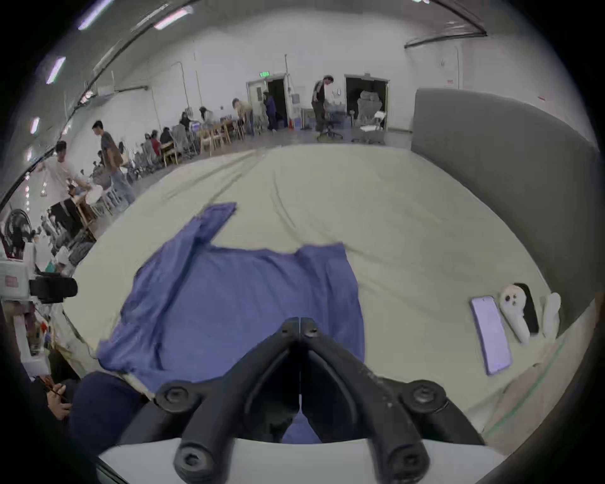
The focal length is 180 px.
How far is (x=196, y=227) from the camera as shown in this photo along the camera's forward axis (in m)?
0.459

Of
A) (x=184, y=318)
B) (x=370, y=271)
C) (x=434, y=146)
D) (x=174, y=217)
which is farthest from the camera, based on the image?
(x=434, y=146)

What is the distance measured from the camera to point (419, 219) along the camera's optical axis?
48.6 centimetres

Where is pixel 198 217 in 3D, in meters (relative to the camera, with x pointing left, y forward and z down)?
(0.346, 0.530, -0.084)

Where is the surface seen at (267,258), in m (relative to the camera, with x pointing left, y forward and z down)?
(0.077, 0.383, 0.035)

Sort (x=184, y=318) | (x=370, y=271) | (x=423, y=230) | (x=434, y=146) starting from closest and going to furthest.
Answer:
(x=184, y=318) < (x=370, y=271) < (x=423, y=230) < (x=434, y=146)

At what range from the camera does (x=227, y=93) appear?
4739 mm

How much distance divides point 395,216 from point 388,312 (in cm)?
32.8

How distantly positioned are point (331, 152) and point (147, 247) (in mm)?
1125

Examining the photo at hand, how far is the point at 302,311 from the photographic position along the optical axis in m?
0.291

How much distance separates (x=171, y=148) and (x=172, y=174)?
4.770m

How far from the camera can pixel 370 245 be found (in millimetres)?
406

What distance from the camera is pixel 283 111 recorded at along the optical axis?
17.818ft

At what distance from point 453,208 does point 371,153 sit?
751mm

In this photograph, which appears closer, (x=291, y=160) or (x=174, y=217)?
(x=174, y=217)

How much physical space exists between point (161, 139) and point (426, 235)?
6.339m

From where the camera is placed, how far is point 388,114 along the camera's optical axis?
5.143 m

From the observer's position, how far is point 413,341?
23.2 cm

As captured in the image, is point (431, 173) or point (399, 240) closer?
point (399, 240)

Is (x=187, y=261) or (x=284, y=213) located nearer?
(x=187, y=261)

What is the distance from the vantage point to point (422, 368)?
0.194 meters

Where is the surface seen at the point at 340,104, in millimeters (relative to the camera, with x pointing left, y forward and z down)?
(-1358, 5122, -4995)

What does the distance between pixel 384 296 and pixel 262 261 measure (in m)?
0.259
